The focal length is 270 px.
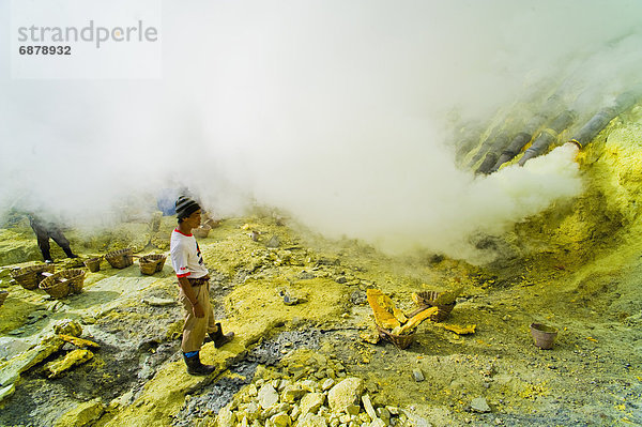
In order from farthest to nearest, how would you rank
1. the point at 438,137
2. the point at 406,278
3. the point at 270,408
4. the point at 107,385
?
the point at 438,137 > the point at 406,278 > the point at 107,385 > the point at 270,408

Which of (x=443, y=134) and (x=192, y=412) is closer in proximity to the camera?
(x=192, y=412)

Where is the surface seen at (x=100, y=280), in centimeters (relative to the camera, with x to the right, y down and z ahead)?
(-405, 124, 488)

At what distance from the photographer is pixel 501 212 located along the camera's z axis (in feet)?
17.9

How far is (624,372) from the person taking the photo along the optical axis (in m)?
2.71

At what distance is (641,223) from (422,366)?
4.64 metres

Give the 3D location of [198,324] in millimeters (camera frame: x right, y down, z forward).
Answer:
(-1290, 1171, 2803)

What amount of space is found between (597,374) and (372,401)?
241 cm

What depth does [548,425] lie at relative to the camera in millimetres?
2131

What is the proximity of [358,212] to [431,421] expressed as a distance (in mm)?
5098

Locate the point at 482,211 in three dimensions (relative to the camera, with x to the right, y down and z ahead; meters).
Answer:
(3.39, -0.04, 5.60)

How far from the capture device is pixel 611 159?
16.0 feet

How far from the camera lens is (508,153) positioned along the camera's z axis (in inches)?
268

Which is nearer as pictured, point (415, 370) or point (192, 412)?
point (192, 412)

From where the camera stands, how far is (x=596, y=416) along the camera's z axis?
7.14 ft

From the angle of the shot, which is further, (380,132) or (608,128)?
(380,132)

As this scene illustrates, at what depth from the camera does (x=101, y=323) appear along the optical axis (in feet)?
11.8

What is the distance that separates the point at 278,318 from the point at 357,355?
1.24 meters

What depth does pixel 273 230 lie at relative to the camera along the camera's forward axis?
8.14m

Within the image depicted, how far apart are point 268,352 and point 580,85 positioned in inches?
367

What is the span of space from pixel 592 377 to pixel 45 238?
9.37 metres

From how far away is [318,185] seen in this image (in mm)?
7664

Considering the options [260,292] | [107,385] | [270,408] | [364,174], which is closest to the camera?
[270,408]
